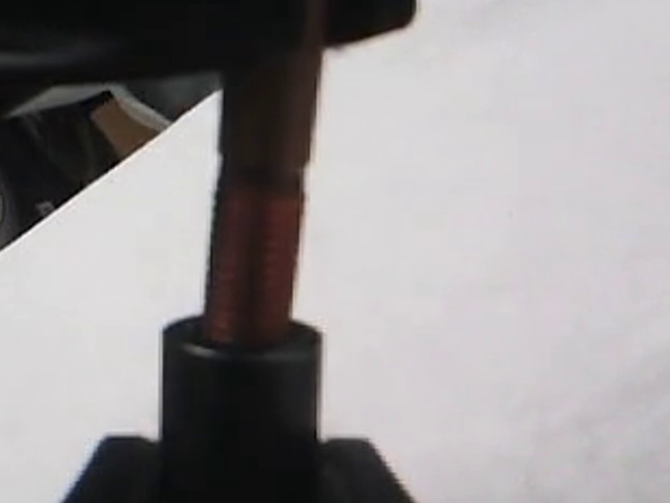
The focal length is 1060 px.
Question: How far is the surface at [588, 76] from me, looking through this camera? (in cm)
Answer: 58.1 centimetres.

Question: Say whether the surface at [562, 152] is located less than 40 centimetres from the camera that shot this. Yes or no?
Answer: No.

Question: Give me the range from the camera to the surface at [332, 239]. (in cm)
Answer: 57.1 centimetres.

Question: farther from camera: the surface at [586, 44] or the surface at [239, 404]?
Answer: The surface at [586, 44].

